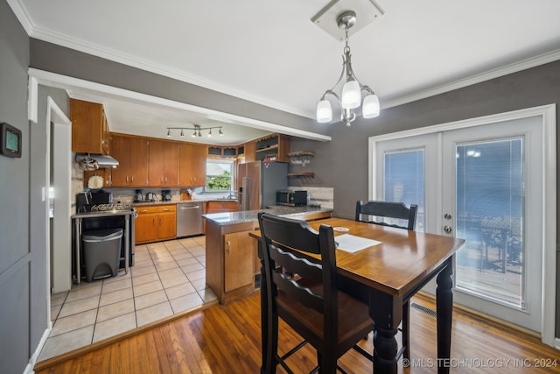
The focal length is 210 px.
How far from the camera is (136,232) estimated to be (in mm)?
4281

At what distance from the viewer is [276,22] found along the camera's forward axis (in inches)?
55.8

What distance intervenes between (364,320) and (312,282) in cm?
41

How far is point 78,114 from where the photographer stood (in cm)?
258

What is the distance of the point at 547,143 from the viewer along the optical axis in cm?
172

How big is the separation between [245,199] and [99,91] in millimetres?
2864

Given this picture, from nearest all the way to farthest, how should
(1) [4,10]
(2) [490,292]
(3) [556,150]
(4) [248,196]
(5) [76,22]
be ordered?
1. (1) [4,10]
2. (5) [76,22]
3. (3) [556,150]
4. (2) [490,292]
5. (4) [248,196]

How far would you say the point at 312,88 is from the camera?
2.41 meters

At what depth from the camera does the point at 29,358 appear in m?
1.44

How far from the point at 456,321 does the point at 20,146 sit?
3720 millimetres

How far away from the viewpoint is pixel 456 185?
7.38ft

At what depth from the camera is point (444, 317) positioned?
133cm

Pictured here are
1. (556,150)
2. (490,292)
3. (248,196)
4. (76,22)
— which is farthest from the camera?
(248,196)

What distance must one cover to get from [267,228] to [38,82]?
200 cm

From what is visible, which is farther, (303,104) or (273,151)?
(273,151)

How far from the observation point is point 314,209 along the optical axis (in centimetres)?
341

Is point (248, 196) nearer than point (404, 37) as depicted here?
No

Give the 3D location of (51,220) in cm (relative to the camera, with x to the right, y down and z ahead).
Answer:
(-268, 39, 245)

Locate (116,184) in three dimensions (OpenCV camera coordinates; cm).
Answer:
(-337, -5, 433)

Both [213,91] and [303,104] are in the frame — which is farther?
[303,104]

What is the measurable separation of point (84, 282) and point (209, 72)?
10.1 feet

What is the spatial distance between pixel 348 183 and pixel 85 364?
3.28 metres

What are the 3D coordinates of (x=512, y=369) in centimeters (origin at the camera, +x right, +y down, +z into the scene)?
(168, 132, 151)
